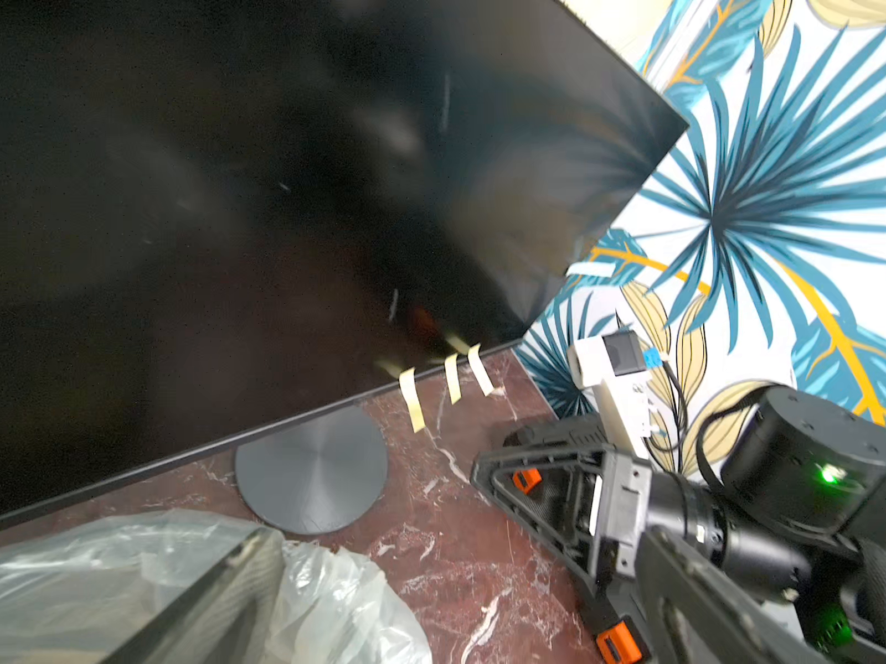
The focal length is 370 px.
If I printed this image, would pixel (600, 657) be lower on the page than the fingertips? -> Yes.
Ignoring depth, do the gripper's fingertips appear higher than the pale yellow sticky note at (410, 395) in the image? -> No.
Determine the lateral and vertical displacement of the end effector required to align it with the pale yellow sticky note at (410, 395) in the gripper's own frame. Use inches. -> It's 2.3 in left and 7.1 in down in the gripper's frame.
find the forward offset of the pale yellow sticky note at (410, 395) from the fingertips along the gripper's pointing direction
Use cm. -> That'd be 30.4 cm.
